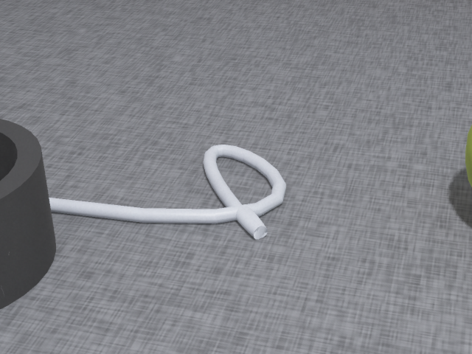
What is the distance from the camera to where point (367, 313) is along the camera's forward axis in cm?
32.7

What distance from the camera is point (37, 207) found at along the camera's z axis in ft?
1.12

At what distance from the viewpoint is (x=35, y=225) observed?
340mm

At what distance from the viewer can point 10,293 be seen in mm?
335

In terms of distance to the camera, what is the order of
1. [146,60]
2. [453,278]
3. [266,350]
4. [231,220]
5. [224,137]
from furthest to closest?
[146,60]
[224,137]
[231,220]
[453,278]
[266,350]

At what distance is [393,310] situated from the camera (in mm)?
328

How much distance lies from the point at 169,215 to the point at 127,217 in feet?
0.07

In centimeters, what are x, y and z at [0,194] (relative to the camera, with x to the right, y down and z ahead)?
(-9.1, 0.7, 31.9)

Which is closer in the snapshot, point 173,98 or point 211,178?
point 211,178

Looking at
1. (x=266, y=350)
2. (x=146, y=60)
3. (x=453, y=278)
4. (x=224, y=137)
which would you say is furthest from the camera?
(x=146, y=60)

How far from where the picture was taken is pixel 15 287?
33.6 cm

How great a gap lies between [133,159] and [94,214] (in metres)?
0.06

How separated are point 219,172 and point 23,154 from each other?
10.7 centimetres

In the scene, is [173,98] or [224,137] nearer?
[224,137]

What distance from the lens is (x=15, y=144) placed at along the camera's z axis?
1.165 feet

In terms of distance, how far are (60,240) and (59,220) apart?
0.02m

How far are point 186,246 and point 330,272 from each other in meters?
0.07

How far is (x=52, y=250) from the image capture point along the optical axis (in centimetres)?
36.2

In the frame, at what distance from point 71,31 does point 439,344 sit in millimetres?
403

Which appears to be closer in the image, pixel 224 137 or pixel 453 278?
pixel 453 278

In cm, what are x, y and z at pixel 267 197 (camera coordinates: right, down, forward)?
(1.5, 1.0, 39.2)

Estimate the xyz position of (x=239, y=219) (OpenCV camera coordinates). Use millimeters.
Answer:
(2, 20, 380)

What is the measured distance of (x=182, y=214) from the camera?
0.38 metres
